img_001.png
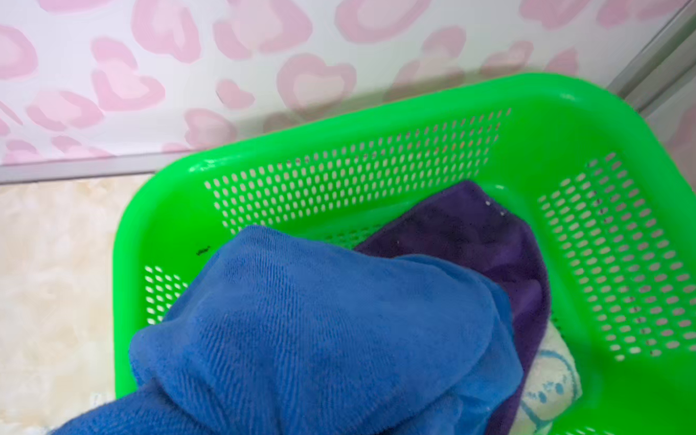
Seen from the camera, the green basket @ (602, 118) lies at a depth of 0.29 m.
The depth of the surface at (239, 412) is 0.07 m.
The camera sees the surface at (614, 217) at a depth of 0.29 m.
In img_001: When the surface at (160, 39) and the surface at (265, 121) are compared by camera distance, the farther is the surface at (265, 121).
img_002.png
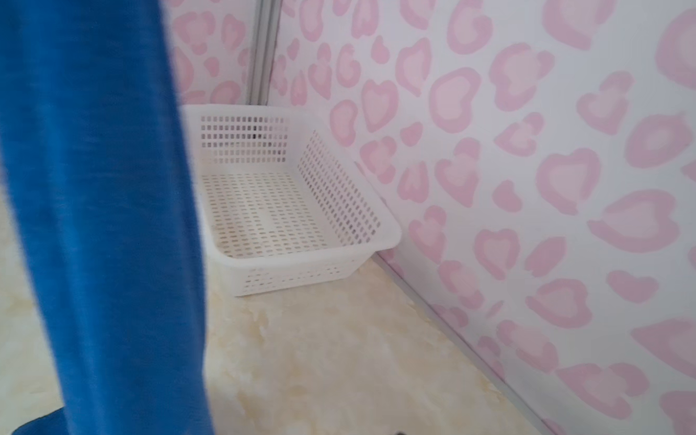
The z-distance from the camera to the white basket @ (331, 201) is 0.60 m.
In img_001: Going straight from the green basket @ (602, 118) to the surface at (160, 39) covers 0.33 m.
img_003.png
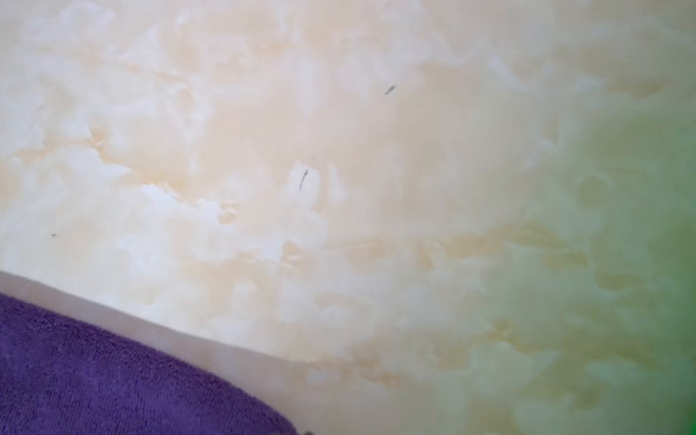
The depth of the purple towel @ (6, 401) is 0.10 m.
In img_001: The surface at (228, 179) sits 0.26 m from the camera.
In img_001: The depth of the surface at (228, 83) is 0.32 m.
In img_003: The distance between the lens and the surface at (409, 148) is 0.14 m.
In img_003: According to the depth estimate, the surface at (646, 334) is 0.13 m from the camera.
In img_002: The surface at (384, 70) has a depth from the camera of 0.56 m.
